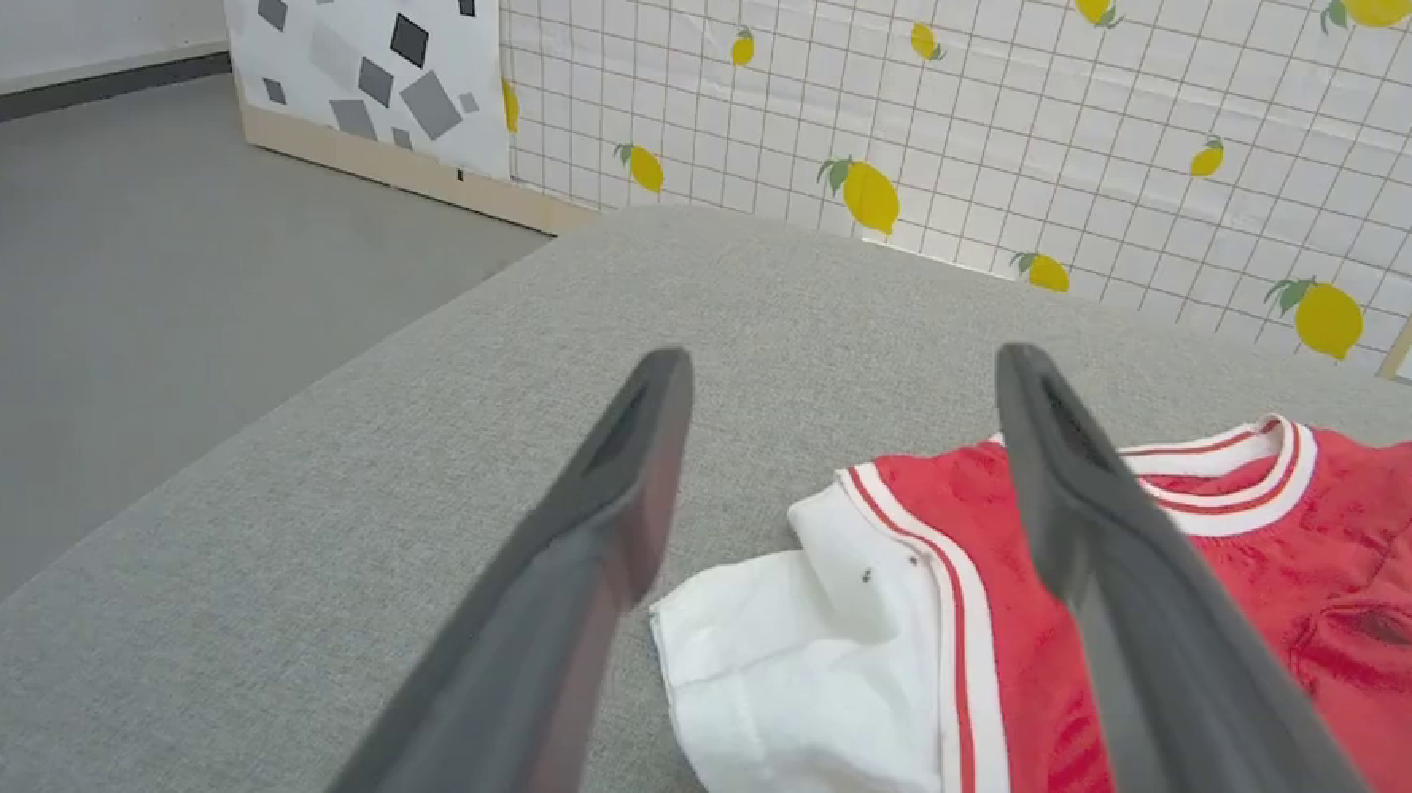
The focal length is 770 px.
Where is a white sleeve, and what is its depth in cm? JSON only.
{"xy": [756, 684], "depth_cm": 20.2}
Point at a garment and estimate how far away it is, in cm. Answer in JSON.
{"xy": [883, 712], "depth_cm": 19.7}
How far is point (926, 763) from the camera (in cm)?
18.8
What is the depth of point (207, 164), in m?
1.31
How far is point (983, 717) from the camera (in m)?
0.20
